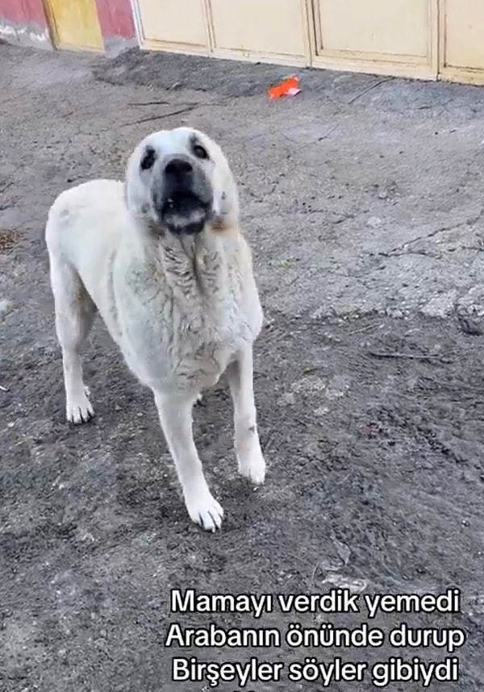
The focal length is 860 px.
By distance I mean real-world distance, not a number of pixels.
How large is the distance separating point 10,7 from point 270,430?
6.53m

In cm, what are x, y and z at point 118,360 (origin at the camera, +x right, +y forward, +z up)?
(-49, 344, -6)

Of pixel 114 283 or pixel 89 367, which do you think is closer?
pixel 114 283

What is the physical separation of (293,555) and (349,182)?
2599 millimetres

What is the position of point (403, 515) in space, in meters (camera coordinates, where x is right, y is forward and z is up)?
(0.48, 2.55, -0.50)

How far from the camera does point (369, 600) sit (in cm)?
232

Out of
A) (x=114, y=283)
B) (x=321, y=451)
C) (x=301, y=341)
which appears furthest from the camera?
(x=301, y=341)

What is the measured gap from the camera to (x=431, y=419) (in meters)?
2.89

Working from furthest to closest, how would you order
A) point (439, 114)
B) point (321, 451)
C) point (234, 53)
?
point (234, 53) > point (439, 114) > point (321, 451)

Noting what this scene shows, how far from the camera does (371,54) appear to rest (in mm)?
5902

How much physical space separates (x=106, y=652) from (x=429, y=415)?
4.29 ft

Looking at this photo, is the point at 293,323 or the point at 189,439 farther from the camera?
the point at 293,323

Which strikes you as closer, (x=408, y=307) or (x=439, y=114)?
(x=408, y=307)

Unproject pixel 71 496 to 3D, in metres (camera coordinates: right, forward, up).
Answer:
(-0.56, 2.81, -0.49)

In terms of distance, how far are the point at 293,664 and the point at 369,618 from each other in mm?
239

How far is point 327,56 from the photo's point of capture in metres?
6.12

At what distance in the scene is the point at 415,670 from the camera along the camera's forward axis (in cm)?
214

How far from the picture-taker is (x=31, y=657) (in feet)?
7.55

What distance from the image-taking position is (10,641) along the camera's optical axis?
2363 millimetres

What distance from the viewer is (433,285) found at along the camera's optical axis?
11.7ft

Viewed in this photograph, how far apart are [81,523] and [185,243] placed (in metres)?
1.04

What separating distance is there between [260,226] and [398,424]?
1.69 m

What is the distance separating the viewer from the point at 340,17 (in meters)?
5.90
